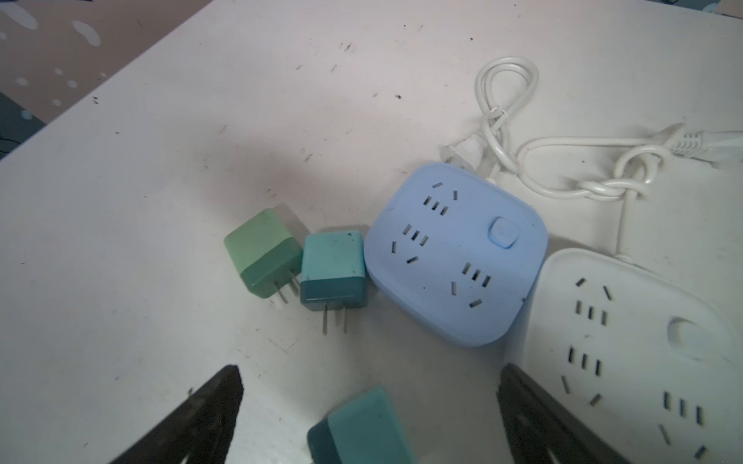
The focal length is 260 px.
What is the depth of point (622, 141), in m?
0.215
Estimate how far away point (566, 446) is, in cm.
6.2
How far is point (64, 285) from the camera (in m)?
0.202
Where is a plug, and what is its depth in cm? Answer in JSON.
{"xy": [264, 250], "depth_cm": 17.3}
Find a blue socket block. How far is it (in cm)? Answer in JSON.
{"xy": [455, 248], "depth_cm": 16.2}
